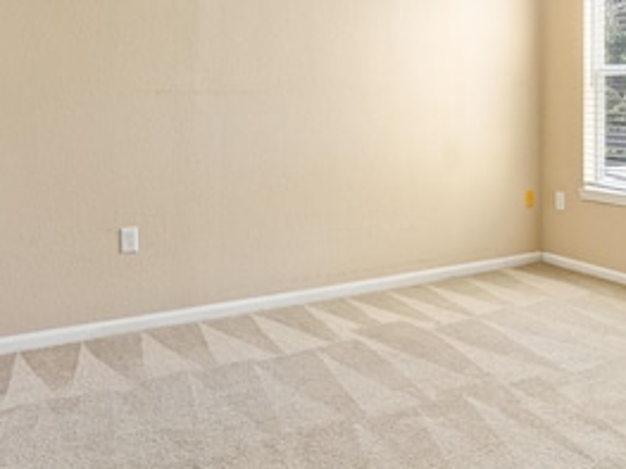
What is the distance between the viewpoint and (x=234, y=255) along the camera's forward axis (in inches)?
167

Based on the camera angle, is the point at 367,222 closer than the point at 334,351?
No

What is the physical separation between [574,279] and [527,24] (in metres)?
1.80

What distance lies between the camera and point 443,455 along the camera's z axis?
8.52 feet

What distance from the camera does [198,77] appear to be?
399 centimetres

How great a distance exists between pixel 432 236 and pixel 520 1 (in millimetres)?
1777

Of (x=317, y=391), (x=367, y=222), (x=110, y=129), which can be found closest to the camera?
(x=317, y=391)

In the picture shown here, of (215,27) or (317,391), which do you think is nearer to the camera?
(317,391)

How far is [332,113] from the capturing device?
4.39 m

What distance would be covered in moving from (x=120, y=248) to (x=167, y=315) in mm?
435

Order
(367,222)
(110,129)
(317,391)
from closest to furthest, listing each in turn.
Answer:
(317,391), (110,129), (367,222)

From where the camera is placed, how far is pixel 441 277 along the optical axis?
192 inches

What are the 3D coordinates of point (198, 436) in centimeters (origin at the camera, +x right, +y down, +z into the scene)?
(-39, 70, 285)

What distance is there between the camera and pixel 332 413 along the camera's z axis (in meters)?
2.98

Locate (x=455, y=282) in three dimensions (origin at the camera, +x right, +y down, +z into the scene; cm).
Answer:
(94, 30, 482)

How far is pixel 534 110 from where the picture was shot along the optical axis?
5.12m

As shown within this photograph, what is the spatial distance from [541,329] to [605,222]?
1278 mm

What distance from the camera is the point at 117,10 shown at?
3.74 m

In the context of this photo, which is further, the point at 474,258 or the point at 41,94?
the point at 474,258

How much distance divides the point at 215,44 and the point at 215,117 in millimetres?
400

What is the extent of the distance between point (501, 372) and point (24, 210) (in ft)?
7.68

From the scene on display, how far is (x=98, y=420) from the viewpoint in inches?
119

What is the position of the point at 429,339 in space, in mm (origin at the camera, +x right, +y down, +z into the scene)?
(592, 510, 3764)
